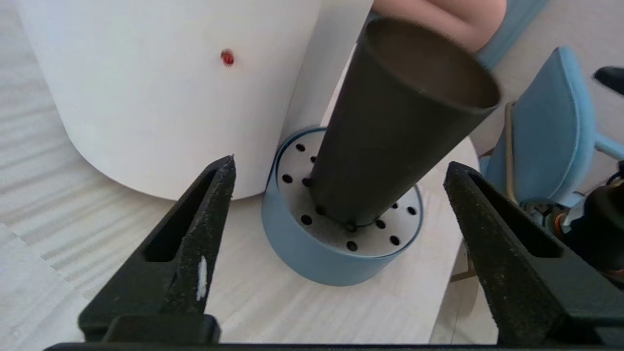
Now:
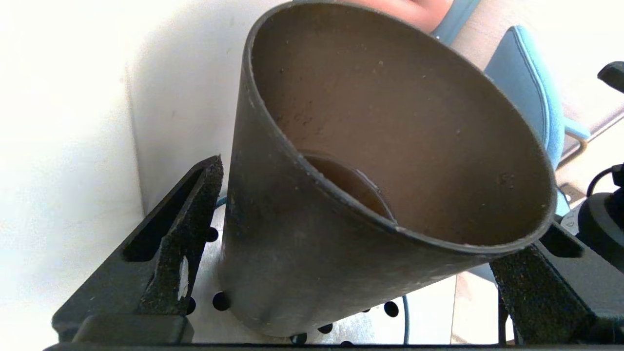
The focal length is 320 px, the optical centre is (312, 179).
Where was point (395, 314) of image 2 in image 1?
[414, 213]
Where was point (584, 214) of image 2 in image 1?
[589, 200]
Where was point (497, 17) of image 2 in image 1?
[546, 38]
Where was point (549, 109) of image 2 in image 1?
[580, 122]
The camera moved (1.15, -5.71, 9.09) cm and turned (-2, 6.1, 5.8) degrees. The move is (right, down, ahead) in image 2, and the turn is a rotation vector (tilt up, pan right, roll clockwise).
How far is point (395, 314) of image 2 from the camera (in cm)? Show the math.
Match in image 1: (414, 213)
Lens distortion: small
Corrected for the turn = (414, 213) rotated by (2, -6.1, -5.8) degrees = (380, 193)
Disparity in y = 193 - 314 = -121 px
Pixels from centre = 193 - 179 = 14 px
Depth = (focal length * move down - pixels from centre * move ahead) / disparity = (320 * (-5.71) - 14 * 9.09) / (-121) = (-1827.2 - 127.26) / (-121) = -1954.46 / (-121) = 16.2 cm
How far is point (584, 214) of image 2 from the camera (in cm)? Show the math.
Match in image 1: (589, 200)
Lens distortion: small
Corrected for the turn = (589, 200) rotated by (2, -6.1, -5.8) degrees = (534, 163)
Disparity in y = 163 - 214 = -51 px
Pixels from centre = 163 - 179 = -16 px
Depth = (focal length * move down - pixels from centre * move ahead) / disparity = (320 * (-5.71) - (-16) * 9.09) / (-51) = (-1827.2 - (-145.44)) / (-51) = -1681.76 / (-51) = 33.0 cm
